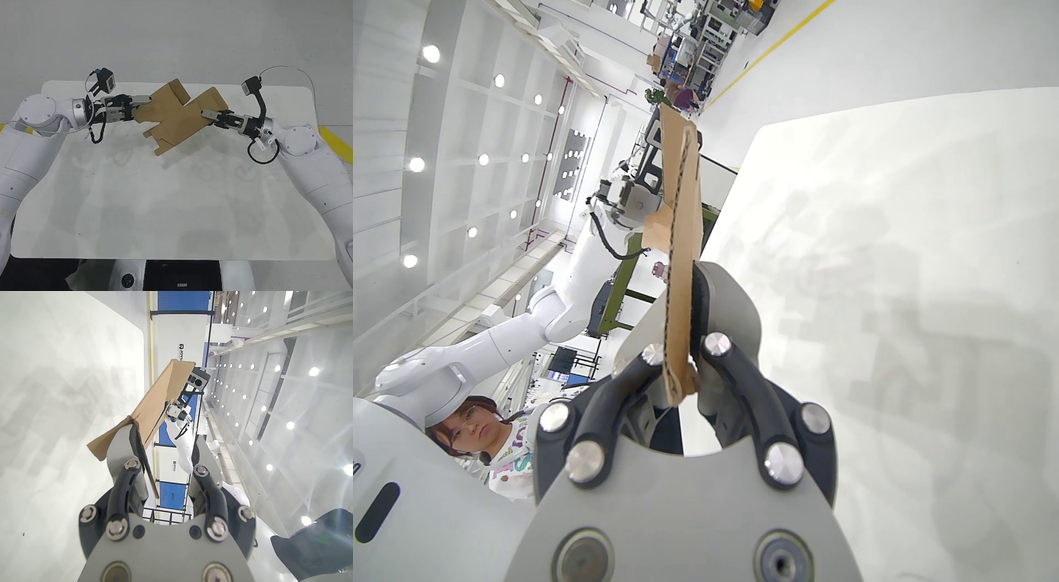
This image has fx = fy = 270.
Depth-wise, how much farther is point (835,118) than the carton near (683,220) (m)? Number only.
0.25
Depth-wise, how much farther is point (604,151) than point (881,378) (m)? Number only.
5.47
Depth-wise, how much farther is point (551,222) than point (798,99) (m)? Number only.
4.61
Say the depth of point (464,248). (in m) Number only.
4.62
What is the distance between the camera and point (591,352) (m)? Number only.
4.71
